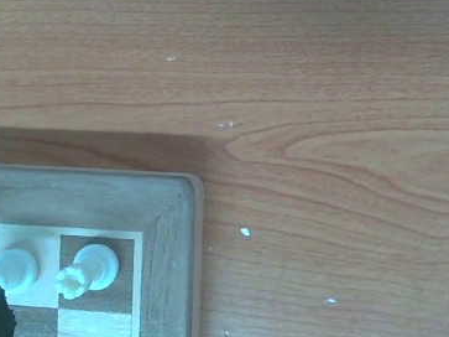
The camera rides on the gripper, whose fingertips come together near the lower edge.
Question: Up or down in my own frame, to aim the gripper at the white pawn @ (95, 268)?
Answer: down

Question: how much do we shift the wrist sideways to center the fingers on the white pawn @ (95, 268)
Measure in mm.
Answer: left: 58 mm

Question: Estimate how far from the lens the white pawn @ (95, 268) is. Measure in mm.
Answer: 183 mm

